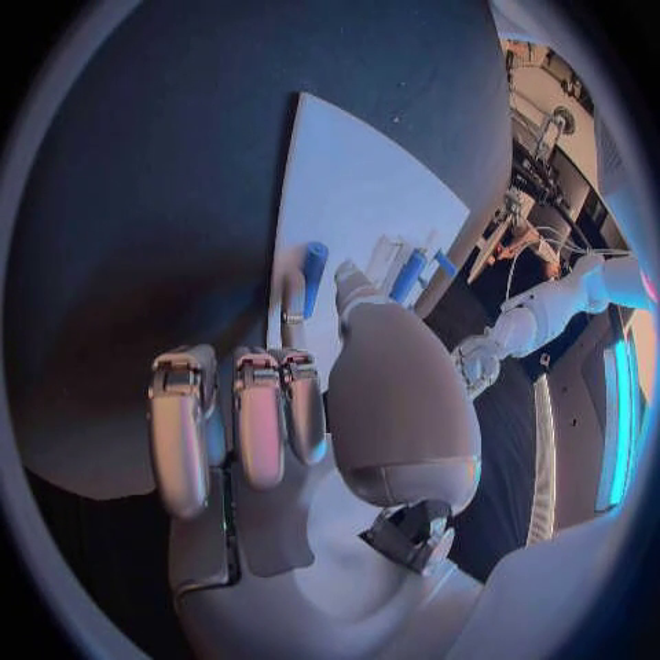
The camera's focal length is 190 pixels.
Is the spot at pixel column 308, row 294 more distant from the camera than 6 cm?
Yes
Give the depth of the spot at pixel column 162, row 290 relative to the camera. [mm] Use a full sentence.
The spot at pixel column 162, row 290 has a depth from the camera of 73 mm.
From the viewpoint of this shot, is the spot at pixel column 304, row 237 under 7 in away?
Yes
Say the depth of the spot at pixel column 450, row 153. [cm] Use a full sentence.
Along the camera's viewing axis, the spot at pixel column 450, row 153 is 13.3 cm out.
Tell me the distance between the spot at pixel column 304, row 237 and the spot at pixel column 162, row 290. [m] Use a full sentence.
In the real scene, the spot at pixel column 304, row 237 and the spot at pixel column 162, row 290 are separated by 0.086 m, point to point.
